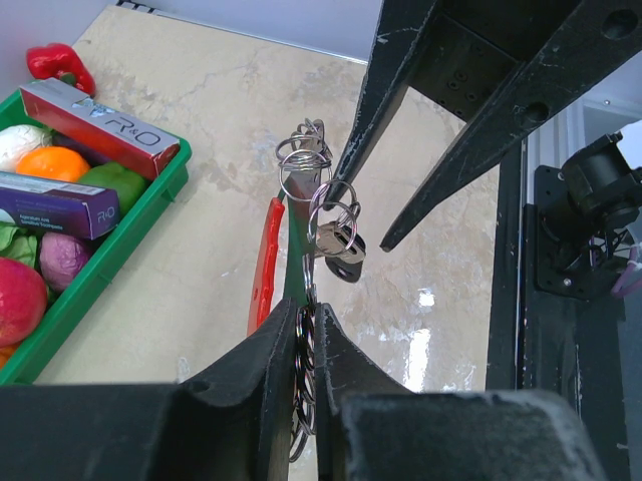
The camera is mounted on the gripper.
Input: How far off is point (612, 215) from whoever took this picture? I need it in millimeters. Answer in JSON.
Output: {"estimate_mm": 414}
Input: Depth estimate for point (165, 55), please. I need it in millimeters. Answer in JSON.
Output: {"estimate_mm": 632}
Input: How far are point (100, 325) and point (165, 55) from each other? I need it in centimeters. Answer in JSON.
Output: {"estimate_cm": 44}
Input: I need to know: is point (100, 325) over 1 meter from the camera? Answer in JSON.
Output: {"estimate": false}
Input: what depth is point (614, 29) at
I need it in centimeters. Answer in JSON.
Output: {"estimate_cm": 11}
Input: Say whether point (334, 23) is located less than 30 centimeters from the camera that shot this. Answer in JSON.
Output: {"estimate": false}
